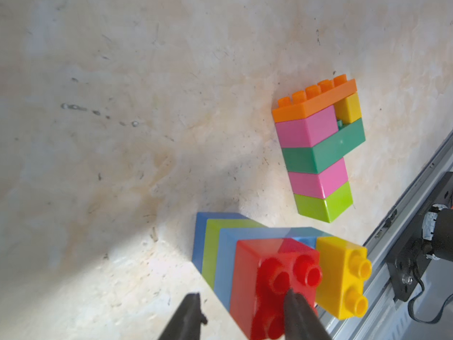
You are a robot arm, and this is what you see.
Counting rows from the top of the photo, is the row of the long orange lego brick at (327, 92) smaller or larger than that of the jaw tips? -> The row number is smaller for the long orange lego brick at (327, 92).
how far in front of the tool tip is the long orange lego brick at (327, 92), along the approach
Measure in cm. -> Approx. 10.4 cm.
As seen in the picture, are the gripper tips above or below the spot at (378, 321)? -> In the picture, the gripper tips are above the spot at (378, 321).
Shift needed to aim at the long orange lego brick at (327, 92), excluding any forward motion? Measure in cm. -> 6.2 cm right and 5.4 cm up should do it.
